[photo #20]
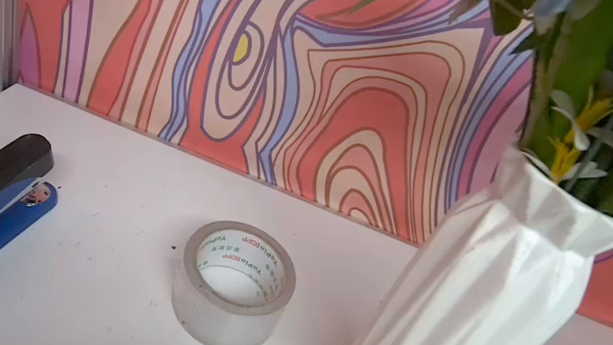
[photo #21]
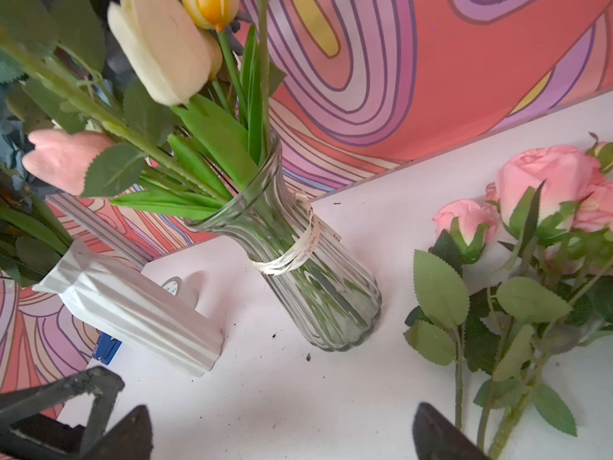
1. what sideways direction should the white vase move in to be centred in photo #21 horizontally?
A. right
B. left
A.
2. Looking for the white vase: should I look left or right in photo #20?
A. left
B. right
B.
